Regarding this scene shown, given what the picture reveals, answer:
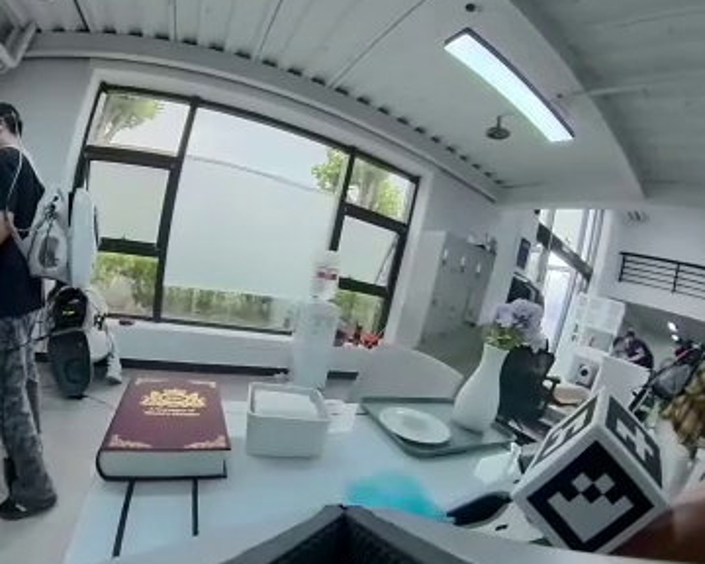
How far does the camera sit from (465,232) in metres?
3.884

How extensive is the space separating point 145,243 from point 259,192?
3.971 feet

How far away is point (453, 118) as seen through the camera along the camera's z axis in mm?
2878

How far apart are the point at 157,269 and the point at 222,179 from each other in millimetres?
1070

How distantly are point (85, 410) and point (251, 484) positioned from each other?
207.9 cm

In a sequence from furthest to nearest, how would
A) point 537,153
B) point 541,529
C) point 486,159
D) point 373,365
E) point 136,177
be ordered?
point 486,159 → point 537,153 → point 136,177 → point 373,365 → point 541,529

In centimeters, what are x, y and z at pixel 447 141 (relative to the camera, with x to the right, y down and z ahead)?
(107.4, -164.1, 336.5)

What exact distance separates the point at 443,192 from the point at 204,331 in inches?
123.67

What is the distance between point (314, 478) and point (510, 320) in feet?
1.656

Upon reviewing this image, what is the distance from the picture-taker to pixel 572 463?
11.6 centimetres

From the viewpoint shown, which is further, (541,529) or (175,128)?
(175,128)

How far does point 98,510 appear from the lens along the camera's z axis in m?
0.185

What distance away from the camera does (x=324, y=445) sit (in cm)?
40.5

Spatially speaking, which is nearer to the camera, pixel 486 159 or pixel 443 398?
pixel 443 398

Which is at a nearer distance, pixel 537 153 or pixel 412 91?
pixel 412 91

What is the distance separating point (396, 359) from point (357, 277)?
2.468 metres

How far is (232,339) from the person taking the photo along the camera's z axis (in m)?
2.659

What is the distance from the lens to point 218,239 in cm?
284.7

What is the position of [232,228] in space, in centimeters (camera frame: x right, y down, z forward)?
(-118.5, -57.1, 290.1)

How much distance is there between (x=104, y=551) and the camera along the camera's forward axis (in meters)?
0.143

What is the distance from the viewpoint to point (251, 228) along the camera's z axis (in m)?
2.996

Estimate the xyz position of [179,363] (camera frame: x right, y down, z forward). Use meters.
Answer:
(-1.619, 0.691, 2.428)

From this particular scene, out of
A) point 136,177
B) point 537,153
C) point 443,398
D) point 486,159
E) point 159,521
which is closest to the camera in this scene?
point 159,521
